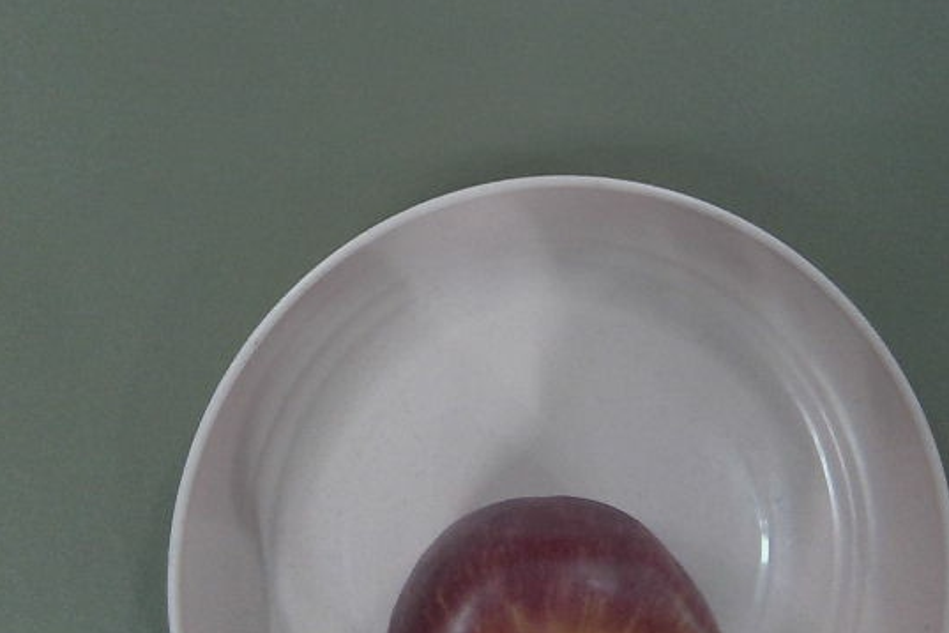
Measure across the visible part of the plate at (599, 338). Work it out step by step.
Real size: about 18.9 cm
Edge pixels: (200, 427), (928, 427)
Apparent size = 928 - 200 = 728 px
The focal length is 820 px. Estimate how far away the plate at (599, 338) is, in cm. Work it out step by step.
Depth = focal length * real size / apparent size = 820 * 18.9 / 728 = 21.3 cm
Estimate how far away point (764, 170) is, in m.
0.247
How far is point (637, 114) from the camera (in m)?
0.247
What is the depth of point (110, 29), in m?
0.243
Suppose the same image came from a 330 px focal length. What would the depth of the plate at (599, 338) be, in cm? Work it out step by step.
Depth = focal length * real size / apparent size = 330 * 18.9 / 728 = 8.6 cm
